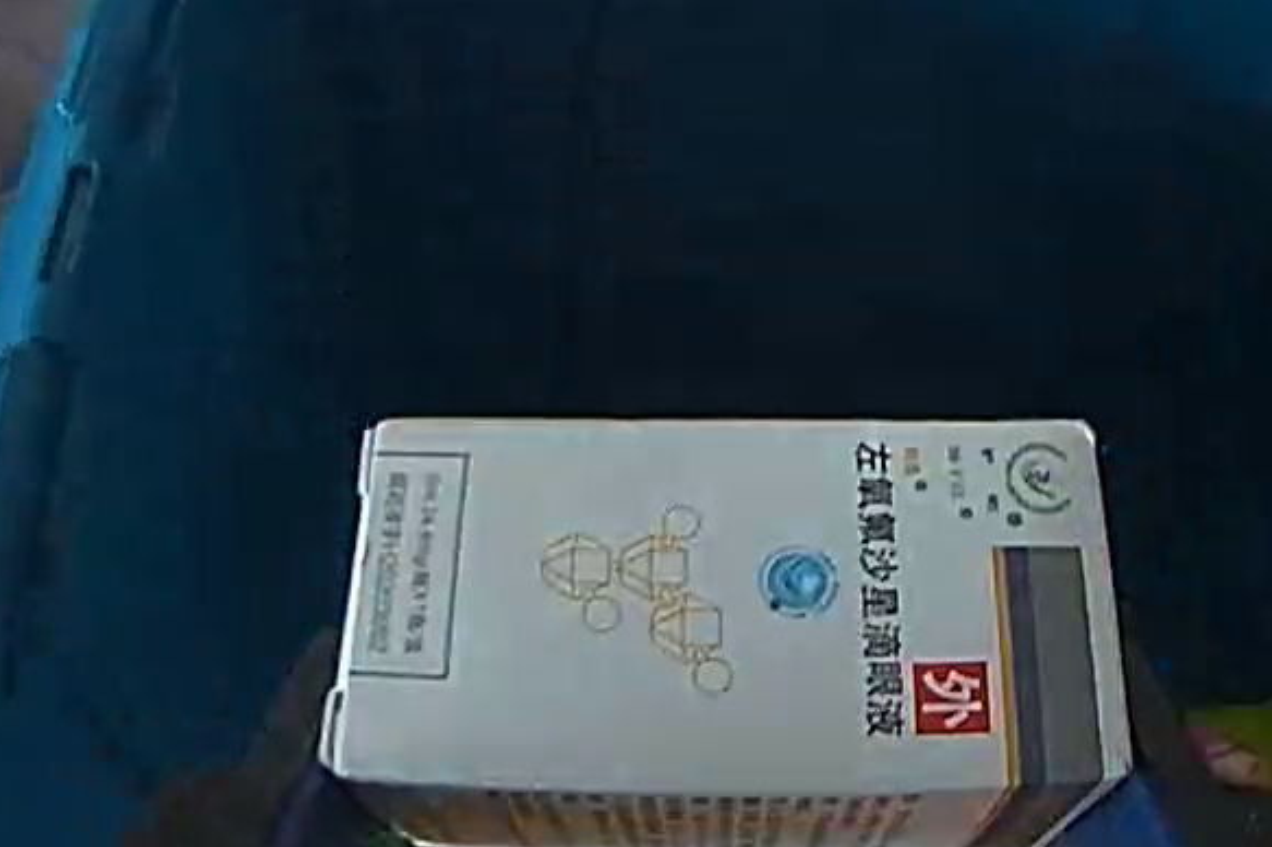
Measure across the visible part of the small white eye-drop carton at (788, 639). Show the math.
True size ≈ 5.6 cm
Edges: (341, 639), (1120, 639)
Size in the image = 1120 − 341 = 779 px
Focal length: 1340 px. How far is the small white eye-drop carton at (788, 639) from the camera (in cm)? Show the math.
Depth = focal length × true size / size in the image = 1340 × 5.6 / 779 = 9.6 cm
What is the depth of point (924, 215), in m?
0.46
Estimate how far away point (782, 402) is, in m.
0.53
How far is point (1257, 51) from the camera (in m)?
0.42
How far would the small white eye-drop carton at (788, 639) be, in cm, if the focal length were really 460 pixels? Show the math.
Depth = focal length × true size / size in the image = 460 × 5.6 / 779 = 3.3 cm
